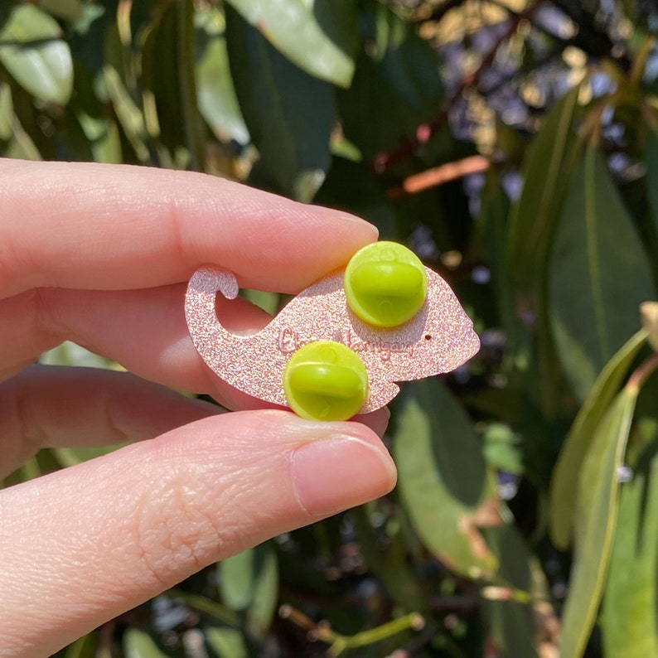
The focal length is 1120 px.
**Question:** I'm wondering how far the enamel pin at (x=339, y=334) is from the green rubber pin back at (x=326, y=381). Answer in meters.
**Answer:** 0.012 m

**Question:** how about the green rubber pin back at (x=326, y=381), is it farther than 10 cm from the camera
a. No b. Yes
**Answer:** b

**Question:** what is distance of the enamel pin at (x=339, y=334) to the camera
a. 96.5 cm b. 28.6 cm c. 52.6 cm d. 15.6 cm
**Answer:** d

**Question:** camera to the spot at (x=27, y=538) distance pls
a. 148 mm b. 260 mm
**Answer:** a

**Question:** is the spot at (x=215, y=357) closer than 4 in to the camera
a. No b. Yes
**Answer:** a

